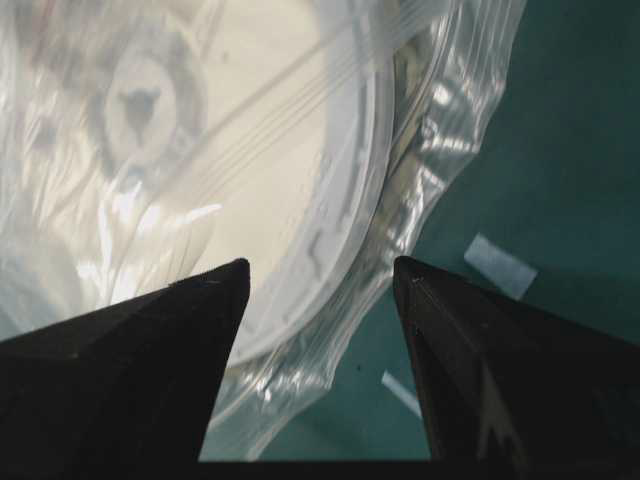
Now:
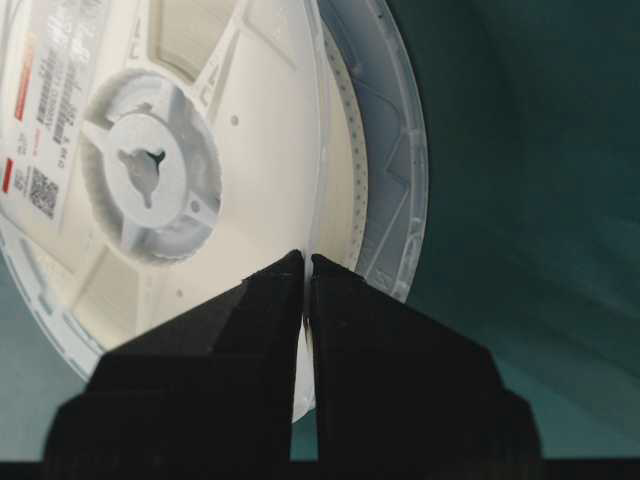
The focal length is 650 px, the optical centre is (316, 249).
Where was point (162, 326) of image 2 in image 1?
on the gripper
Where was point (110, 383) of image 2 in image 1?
on the gripper
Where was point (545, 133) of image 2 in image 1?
out of view
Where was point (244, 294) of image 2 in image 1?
on the gripper
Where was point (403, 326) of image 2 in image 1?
on the gripper
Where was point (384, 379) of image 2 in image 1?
on the gripper
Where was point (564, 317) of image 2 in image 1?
out of view
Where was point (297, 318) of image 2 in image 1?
on the gripper
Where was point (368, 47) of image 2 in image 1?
out of view
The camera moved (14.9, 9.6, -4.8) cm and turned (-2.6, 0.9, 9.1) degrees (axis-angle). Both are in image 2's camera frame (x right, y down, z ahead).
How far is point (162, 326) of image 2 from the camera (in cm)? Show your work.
Same point in image 1: it moves with the camera, so can't triangulate
Estimated depth ~ 10.1 cm
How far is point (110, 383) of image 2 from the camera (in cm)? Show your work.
Same point in image 1: it moves with the camera, so can't triangulate
Estimated depth ~ 8.1 cm
